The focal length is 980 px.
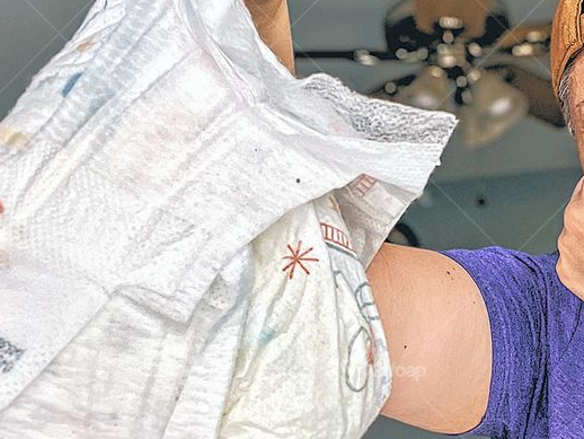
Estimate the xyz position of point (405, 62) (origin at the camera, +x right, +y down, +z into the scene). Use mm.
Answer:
(410, -567, 3520)

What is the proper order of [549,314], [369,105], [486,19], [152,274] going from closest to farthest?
1. [152,274]
2. [369,105]
3. [549,314]
4. [486,19]

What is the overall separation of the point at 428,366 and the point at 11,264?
1.45 feet

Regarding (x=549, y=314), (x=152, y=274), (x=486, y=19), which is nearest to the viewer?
(x=152, y=274)

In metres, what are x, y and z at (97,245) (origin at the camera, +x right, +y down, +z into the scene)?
(-0.12, 0.02, 0.61)

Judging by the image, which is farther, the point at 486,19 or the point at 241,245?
the point at 486,19

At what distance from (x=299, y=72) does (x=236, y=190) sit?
300cm

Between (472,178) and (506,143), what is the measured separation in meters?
0.34

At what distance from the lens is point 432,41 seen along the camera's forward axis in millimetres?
3335

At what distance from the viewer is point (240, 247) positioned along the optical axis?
624 millimetres

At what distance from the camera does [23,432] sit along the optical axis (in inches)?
24.0

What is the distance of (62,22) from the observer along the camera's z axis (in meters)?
3.36

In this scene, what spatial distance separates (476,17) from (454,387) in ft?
7.90

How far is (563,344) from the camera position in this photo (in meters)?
1.03

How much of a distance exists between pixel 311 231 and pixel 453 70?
2.77 meters

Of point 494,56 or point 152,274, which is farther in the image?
point 494,56

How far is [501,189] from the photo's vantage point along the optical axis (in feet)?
14.4

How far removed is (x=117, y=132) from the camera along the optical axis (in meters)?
0.63

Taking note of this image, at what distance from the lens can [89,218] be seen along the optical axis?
2.00 ft

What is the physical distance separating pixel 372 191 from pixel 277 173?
0.43 feet

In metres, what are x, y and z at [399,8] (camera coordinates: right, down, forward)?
(0.37, -0.72, 3.34)

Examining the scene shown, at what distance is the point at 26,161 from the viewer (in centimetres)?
62

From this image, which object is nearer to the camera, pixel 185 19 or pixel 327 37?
pixel 185 19
